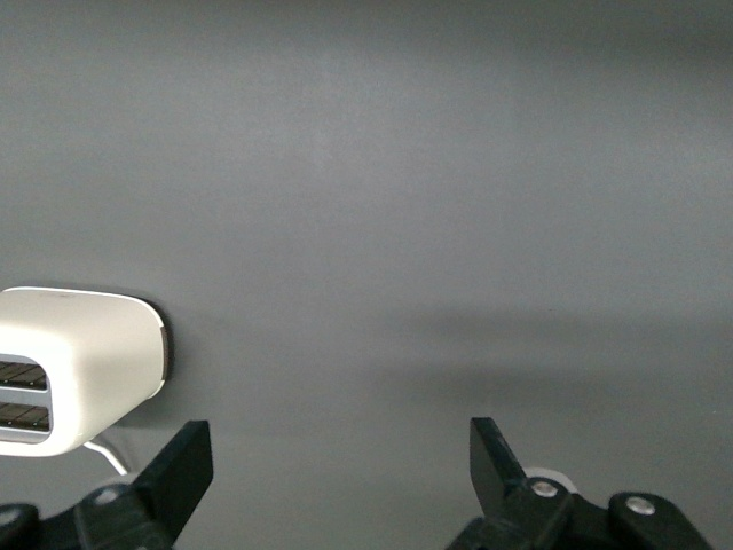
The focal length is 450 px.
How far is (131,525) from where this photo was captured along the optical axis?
9.5cm

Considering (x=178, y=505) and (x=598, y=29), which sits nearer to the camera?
(x=178, y=505)

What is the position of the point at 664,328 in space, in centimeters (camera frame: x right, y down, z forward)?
(33.8, 5.5, 50.5)

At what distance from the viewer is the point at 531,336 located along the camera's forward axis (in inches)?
20.47

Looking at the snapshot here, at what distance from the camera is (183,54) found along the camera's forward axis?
0.498m

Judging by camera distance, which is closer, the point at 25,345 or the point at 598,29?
the point at 25,345

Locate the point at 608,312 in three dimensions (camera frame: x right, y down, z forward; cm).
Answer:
(27.5, 3.7, 50.8)

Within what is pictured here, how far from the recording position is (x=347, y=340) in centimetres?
54.0

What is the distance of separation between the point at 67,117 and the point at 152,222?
6.19 inches

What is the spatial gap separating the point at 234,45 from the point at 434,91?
229 millimetres

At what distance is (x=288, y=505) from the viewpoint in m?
0.586

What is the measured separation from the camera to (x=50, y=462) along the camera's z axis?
1.994ft

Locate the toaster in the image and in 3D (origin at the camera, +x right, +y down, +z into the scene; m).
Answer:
(76, 367), at (-0.273, 0.081, 0.409)

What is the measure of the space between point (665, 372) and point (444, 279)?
0.281m

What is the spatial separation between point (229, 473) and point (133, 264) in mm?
299

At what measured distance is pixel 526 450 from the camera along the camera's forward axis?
21.44 inches

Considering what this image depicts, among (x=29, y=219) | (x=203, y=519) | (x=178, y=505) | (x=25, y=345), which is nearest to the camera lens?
(x=178, y=505)

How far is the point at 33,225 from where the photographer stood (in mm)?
548
